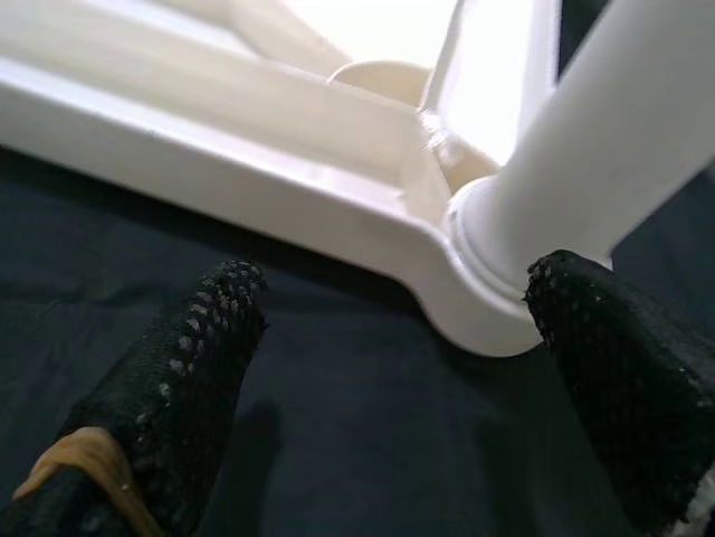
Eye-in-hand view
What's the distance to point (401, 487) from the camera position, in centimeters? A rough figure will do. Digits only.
13
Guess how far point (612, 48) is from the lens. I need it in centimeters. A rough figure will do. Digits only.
10
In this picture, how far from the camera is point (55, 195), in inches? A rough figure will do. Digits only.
6
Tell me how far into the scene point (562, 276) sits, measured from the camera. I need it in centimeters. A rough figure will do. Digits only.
9
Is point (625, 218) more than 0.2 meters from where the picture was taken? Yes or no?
no
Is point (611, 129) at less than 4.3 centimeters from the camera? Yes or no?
no
